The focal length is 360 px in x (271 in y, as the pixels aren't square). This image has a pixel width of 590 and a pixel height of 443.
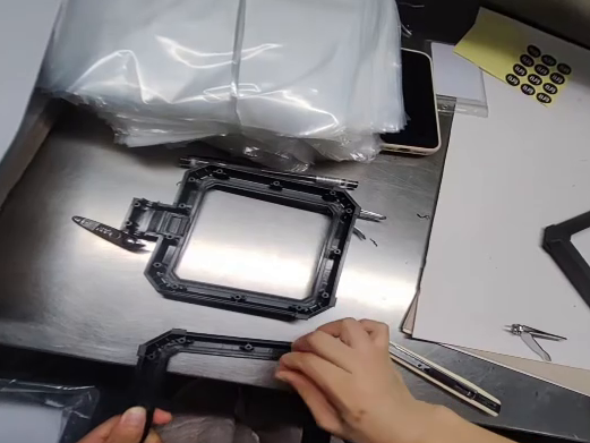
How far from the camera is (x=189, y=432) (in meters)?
0.443

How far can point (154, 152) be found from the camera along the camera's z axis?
31.5cm

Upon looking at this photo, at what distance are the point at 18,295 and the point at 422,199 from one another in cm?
33.9

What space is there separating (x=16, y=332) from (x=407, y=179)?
0.351 meters

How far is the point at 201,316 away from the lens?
257 mm

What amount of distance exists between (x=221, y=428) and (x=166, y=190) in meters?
0.422

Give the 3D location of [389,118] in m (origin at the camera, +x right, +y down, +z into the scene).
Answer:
(0.074, -0.102, 0.303)

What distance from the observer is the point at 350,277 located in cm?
29.4

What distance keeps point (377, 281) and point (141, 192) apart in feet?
0.690

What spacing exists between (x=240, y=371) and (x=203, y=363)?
0.028 m

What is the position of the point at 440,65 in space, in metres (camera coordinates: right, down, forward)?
(0.153, -0.209, 0.420)

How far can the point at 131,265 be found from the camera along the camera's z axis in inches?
10.64

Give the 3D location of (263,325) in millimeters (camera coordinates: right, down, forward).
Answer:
(-24, 105, 258)

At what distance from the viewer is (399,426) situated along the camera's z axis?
0.175m

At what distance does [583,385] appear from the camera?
11.10 inches

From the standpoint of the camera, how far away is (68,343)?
234 millimetres

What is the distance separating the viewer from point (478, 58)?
0.435 m
